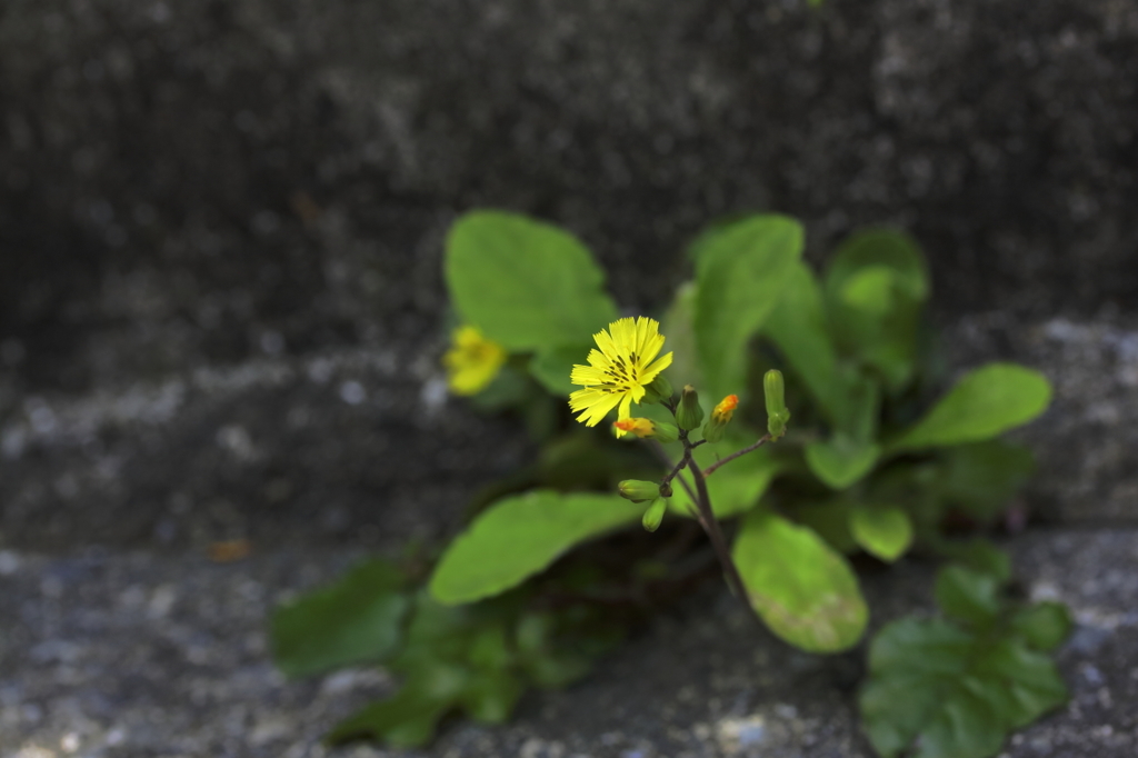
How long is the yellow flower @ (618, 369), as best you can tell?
roughly 16 mm
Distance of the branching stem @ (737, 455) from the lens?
roughly 213 mm
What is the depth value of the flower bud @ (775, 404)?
roughly 214 mm
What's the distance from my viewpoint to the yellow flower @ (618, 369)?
roughly 206 mm
